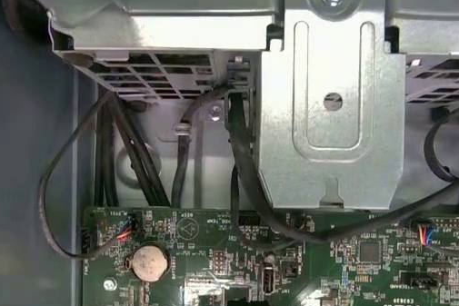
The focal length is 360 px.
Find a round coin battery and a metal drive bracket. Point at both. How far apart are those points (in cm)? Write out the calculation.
Round coin battery: at (148, 263), depth ≈ 19.9 cm
Metal drive bracket: at (333, 92), depth ≈ 12.0 cm
Offset across the image ≈ 11.0 cm
Depth offset = 19.9 - 12.0 = 7.9 cm
Total distance = √(offset across the image² + depth offset²) = √(11.0² + 7.9²) = 13.5 cm
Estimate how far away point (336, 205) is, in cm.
12.1
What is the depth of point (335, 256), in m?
0.203
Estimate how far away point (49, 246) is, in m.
0.174
